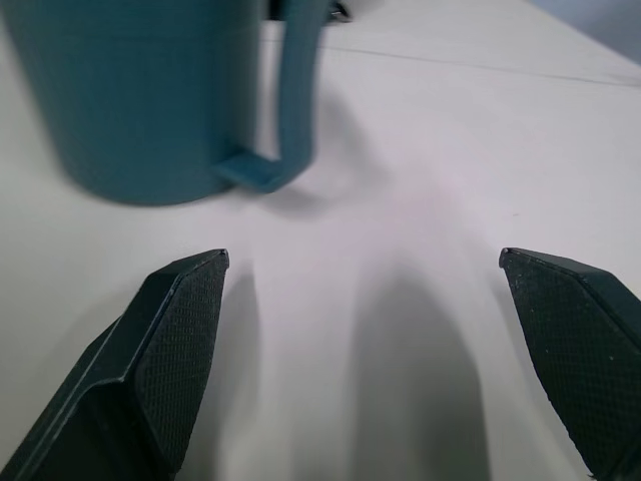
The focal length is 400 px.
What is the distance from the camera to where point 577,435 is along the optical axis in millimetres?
68

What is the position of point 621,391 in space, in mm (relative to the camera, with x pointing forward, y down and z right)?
(62, 24, 49)

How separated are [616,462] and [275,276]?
8.8 centimetres

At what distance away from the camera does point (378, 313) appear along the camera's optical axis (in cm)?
11.6

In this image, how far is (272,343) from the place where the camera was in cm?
10.6

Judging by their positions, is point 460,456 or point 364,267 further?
point 364,267

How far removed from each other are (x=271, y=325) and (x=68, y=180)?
9.2 centimetres

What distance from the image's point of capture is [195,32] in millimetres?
106

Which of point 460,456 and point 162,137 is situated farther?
point 162,137

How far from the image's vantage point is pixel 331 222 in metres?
0.142

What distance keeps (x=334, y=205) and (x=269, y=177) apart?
2.9cm

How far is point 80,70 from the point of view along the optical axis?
104 mm

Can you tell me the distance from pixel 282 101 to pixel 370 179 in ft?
0.199

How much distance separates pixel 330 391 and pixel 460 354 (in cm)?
3.7

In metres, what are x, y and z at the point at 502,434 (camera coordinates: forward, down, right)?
(0.092, 0.046, 0.044)

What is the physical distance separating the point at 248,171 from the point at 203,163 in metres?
0.016

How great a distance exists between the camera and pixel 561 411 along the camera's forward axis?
72 millimetres

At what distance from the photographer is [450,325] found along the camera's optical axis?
11.4 cm

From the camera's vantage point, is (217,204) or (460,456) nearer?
(460,456)

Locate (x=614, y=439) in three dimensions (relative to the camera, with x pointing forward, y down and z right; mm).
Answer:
(62, 32, 47)

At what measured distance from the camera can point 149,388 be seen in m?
0.061
